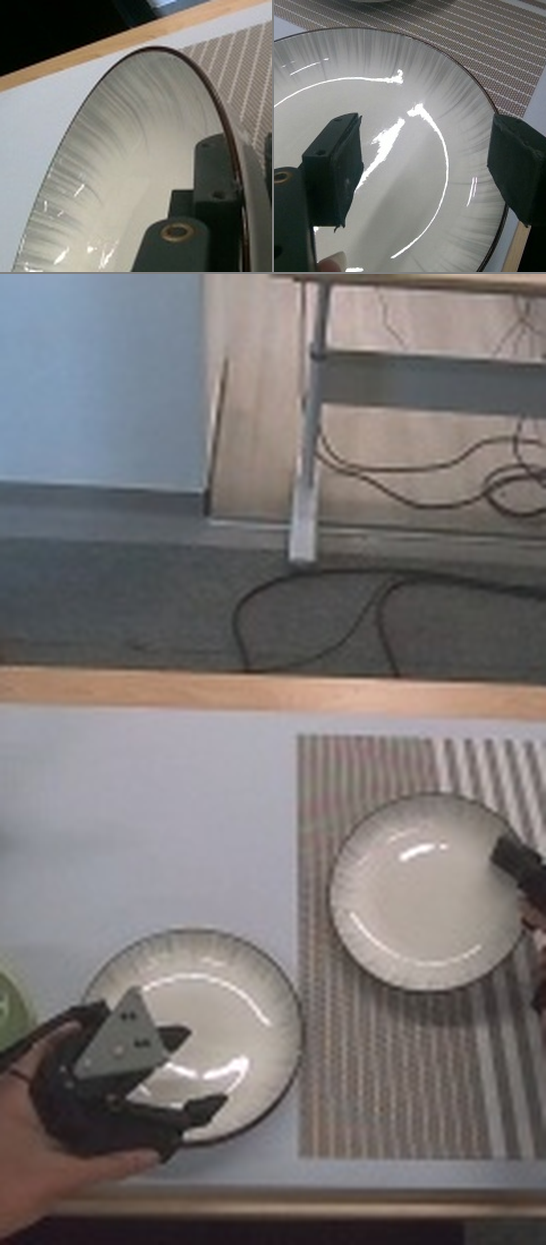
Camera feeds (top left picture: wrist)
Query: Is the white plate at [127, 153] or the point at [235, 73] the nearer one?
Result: white plate at [127, 153]
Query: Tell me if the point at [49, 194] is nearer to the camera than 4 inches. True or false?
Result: False.
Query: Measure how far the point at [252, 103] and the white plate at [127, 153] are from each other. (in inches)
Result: 3.7
